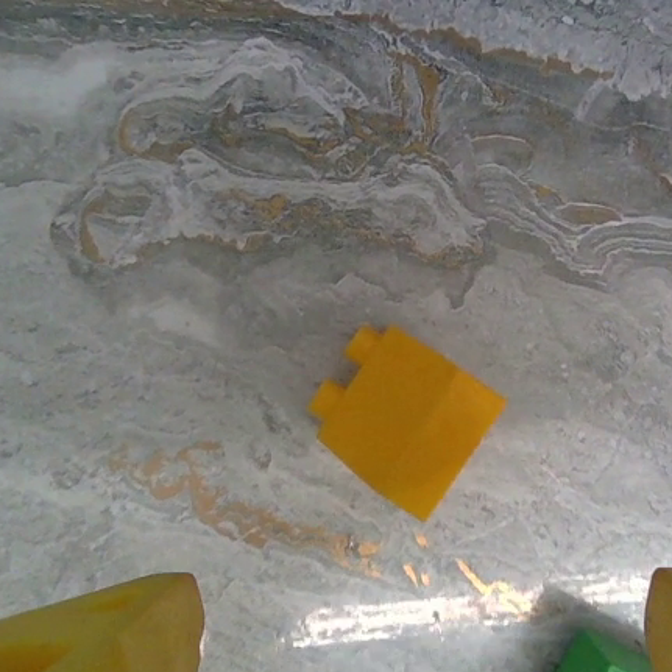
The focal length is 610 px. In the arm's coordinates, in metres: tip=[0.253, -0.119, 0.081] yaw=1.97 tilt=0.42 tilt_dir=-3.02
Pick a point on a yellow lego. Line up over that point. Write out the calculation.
Yellow lego: at (410, 420)
Going straight down, the gripper lands at: (390, 498)
Offset right in the picture: about 0.003 m
Offset up in the picture: about 0.024 m
Picture right, in the arm's axes = (cos(yaw), sin(yaw)) = (cos(1.97), sin(1.97)) = (-0.389, 0.921)
Picture up, in the arm's axes = (-sin(yaw), cos(yaw)) = (-0.921, -0.389)
Move = offset right * picture right + offset up * picture up = 0.003 * (-0.389, 0.921) + 0.024 * (-0.921, -0.389) = (-0.023, -0.007) m
New position = tip + move = (0.253, -0.119) + (-0.023, -0.007) = (0.230, -0.126) m
Distance to move = sqrt((-0.023)^2 + (-0.007)^2) = 0.024 m
Lined up before moving (within 0.02 m)? 0.024 >= 0.02, so no
